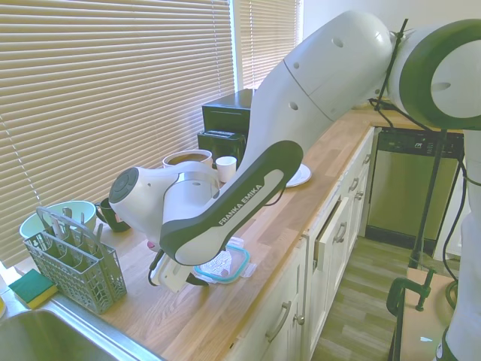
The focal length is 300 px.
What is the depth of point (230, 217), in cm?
40.8
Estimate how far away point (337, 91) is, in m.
0.35
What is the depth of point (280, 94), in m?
0.37
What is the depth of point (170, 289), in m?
0.59
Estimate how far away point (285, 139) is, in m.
0.37
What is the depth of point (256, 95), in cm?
40.4
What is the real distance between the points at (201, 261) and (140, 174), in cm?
17.0
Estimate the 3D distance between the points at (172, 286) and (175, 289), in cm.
1.3
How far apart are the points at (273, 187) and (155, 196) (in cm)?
20.6
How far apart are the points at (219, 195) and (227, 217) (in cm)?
3.3
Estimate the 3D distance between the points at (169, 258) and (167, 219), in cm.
16.5
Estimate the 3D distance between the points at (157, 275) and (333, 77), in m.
0.46
